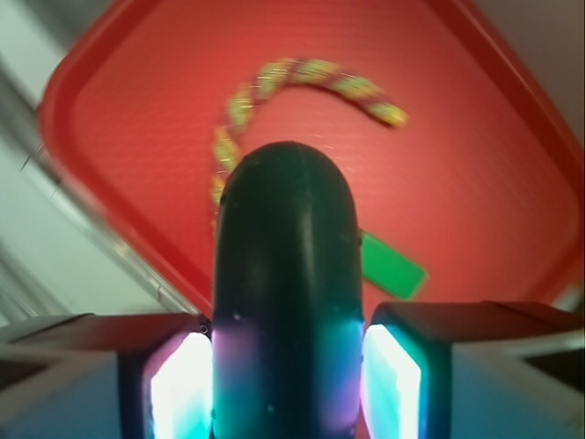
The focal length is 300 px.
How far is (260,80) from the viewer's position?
24.5 centimetres

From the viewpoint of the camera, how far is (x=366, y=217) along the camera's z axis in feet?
0.86

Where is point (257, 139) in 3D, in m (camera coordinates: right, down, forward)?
(-0.017, -0.070, 0.250)

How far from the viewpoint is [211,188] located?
25.5 cm

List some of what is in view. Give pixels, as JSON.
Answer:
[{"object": "pickle", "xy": [285, 275]}]

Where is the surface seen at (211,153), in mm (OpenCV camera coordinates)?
(-55, -59, 251)

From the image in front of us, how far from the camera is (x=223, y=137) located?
9.83 inches

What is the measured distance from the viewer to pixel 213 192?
25.5 cm

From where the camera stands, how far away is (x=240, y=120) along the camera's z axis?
0.25 meters

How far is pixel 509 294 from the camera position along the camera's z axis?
11.04 inches

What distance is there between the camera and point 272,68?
0.802 ft
